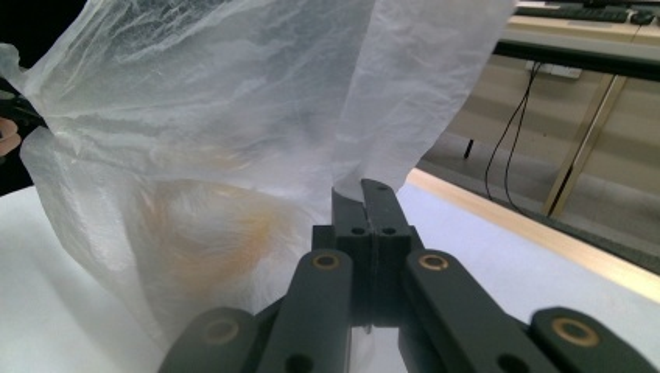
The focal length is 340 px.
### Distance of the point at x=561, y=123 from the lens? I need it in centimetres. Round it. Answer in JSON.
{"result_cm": 132}

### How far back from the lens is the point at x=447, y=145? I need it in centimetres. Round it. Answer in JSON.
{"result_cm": 209}

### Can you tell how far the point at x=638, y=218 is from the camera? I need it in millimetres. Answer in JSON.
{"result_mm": 1434}

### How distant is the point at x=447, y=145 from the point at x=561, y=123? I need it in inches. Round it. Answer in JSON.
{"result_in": 31}

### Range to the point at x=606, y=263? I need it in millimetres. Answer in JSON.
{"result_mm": 386}

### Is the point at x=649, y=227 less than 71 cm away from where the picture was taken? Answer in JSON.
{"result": false}

